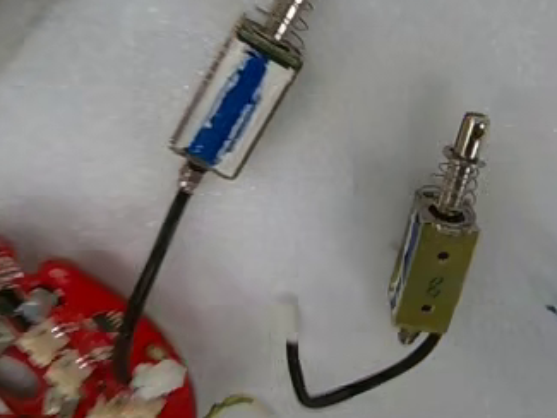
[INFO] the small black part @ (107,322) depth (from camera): 16.3 centimetres.
